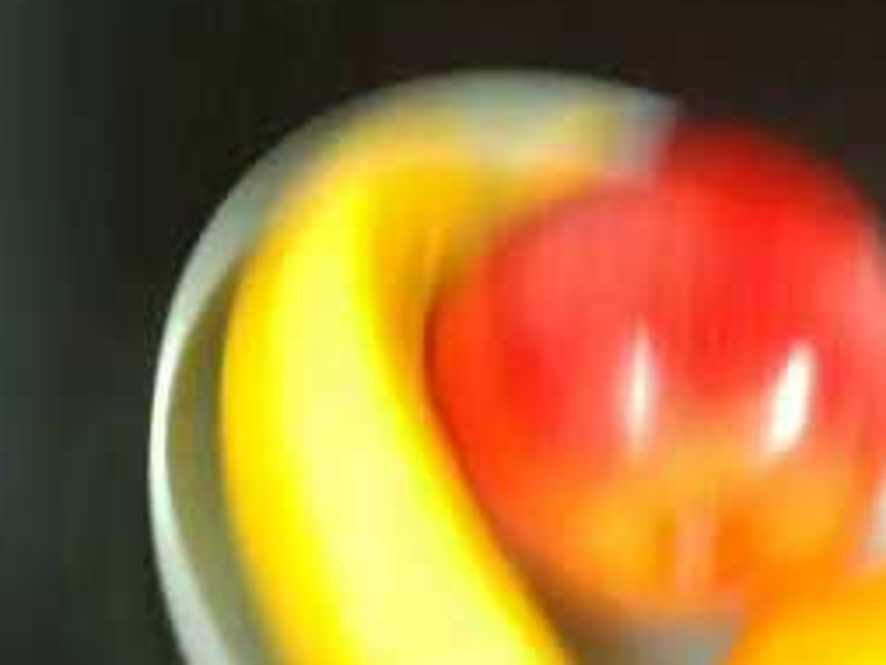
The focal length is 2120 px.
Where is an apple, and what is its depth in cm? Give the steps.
Location: (667, 355)
Opposite edges: (583, 189), (803, 584)
Size in the image = sqrt((803 - 583)^2 + (584 - 189)^2) = 452 px
Actual size: about 7.6 cm
Depth = focal length * actual size / size in the image = 2120 * 7.6 / 452 = 35.6 cm
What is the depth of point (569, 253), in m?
0.341
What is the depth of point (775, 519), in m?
0.348
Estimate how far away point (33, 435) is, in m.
0.358
